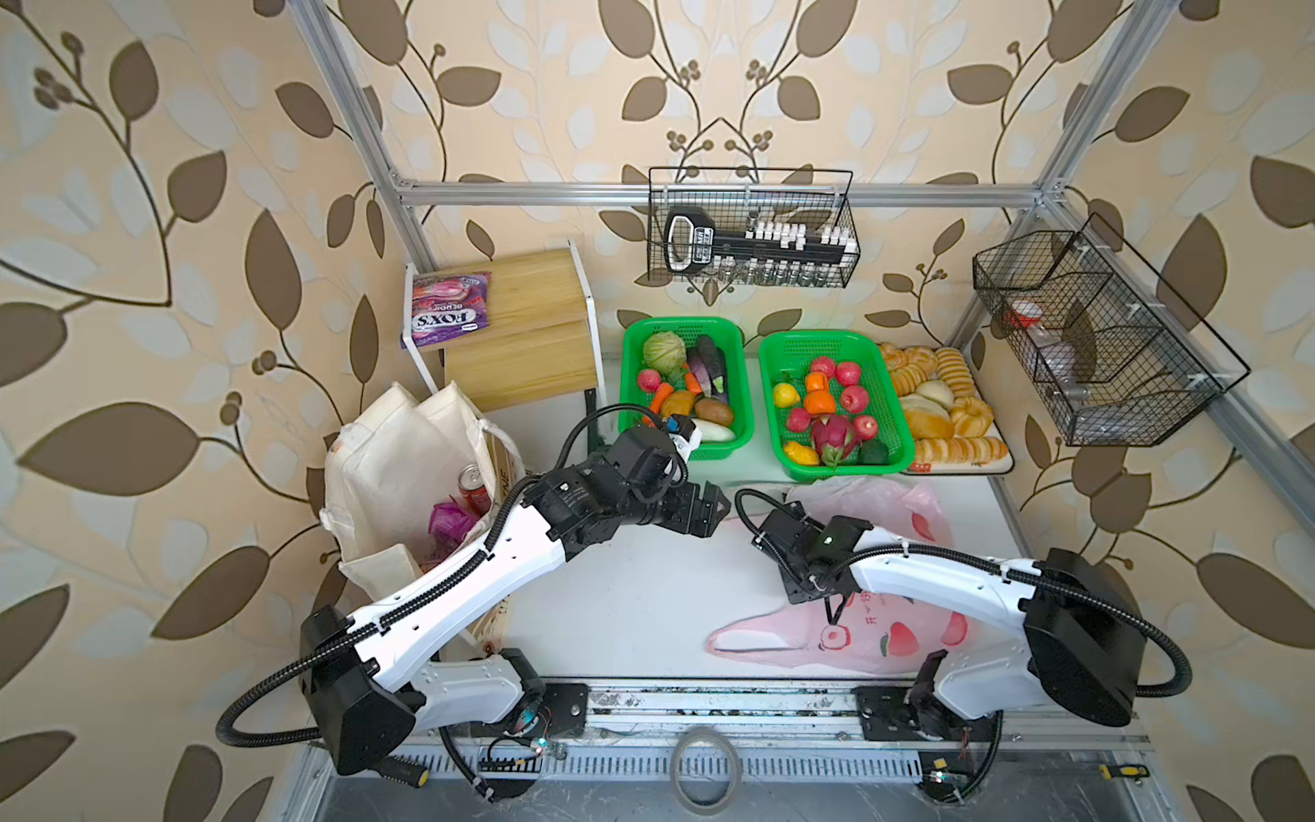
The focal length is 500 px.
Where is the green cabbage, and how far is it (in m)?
(665, 350), 1.117 m
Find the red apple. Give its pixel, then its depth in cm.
(855, 400), 106.9 cm
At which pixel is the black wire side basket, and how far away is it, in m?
(1118, 359), 0.738 m
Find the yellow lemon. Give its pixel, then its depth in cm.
(785, 395), 109.1 cm
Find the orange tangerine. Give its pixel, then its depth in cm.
(820, 401), 106.2 cm
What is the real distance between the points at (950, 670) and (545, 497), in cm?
54.2
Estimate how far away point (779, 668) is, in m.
0.766
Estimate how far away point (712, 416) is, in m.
1.043
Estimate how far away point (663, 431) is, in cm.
57.9
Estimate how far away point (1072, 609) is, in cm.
48.2
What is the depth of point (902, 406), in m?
1.046
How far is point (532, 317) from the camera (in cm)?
82.8
